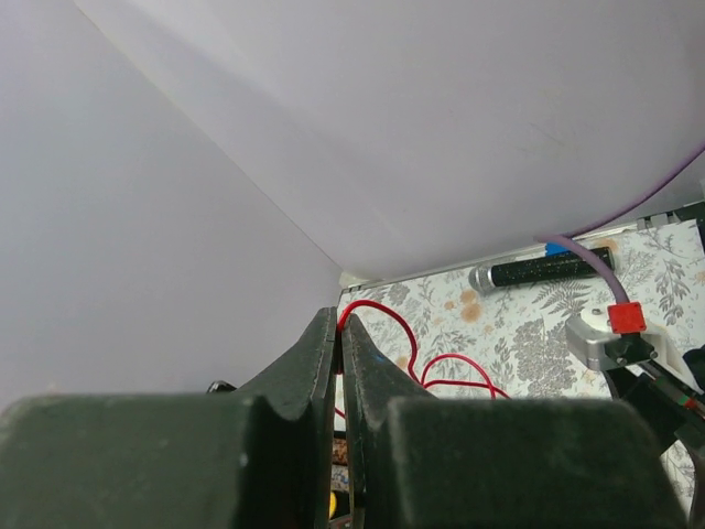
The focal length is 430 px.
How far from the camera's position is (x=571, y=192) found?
2.311 feet

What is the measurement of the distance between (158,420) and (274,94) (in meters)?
0.761

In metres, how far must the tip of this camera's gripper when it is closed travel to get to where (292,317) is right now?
0.815

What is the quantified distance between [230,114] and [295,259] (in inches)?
13.67

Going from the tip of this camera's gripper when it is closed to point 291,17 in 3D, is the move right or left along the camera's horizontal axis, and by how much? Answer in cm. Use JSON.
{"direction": "left", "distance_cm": 7.2}

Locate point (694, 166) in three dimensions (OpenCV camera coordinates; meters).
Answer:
(0.499, -0.144, 0.607)

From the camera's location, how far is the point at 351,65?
0.631m

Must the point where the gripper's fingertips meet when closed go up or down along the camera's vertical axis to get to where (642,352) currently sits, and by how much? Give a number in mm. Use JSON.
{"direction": "down", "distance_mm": 34}

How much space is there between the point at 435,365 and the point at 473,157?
0.362 metres

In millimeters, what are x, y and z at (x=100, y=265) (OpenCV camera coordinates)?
(-377, -5, 665)

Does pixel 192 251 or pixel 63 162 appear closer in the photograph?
pixel 63 162

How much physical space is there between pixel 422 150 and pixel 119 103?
1.732 ft

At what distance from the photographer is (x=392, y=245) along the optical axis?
0.955 meters

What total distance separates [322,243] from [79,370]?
1.920 ft

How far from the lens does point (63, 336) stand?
60.6 cm

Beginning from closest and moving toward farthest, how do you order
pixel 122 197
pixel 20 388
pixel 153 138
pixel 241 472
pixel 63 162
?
pixel 241 472
pixel 20 388
pixel 63 162
pixel 122 197
pixel 153 138

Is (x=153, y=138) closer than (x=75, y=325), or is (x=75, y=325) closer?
(x=75, y=325)

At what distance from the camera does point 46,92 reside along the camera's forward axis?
656mm

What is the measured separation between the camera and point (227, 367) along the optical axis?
31.51 inches

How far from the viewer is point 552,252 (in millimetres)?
720

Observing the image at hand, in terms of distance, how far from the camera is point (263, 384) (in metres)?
0.083

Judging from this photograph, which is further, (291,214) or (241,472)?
(291,214)

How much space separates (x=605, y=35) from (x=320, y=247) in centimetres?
71.0

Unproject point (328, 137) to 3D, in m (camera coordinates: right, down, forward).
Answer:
(-0.026, -0.231, 0.760)

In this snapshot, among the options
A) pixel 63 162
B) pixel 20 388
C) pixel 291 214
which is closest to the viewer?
pixel 20 388

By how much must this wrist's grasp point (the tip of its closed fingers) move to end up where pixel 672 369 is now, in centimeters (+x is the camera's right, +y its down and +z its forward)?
(21.8, 4.9, 13.2)

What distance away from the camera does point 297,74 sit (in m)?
0.673
